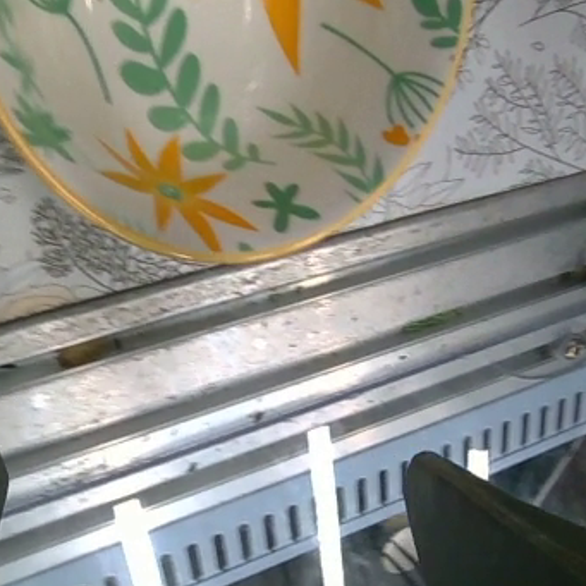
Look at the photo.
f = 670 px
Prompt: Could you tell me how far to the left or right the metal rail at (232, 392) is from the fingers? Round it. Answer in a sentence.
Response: The lateral shift required before the jaws line up with the metal rail at (232, 392) is 0.01 m right.

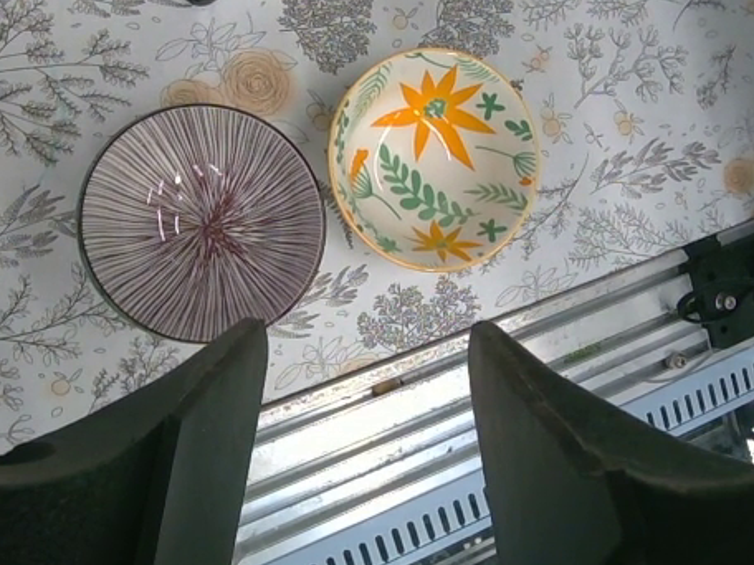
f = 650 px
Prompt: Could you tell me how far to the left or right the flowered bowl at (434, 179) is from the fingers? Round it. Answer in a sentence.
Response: The lateral shift required before the jaws line up with the flowered bowl at (434, 179) is 0.04 m right.

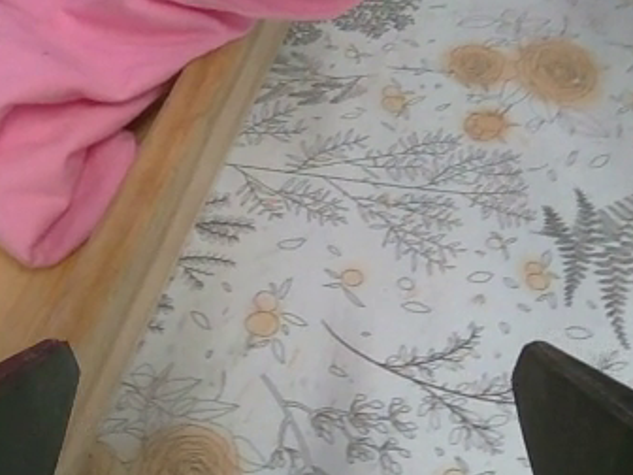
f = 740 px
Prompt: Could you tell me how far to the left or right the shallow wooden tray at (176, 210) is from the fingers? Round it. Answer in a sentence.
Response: The lateral shift required before the jaws line up with the shallow wooden tray at (176, 210) is 0.05 m left.

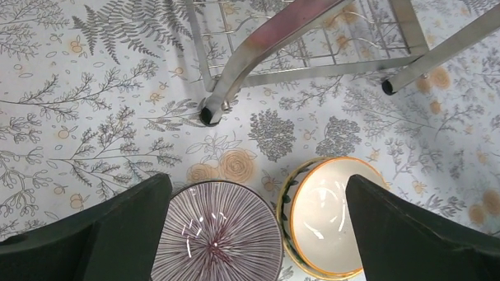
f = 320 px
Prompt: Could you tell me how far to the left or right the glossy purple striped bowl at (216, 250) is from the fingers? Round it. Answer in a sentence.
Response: The lateral shift required before the jaws line up with the glossy purple striped bowl at (216, 250) is 0.04 m left.

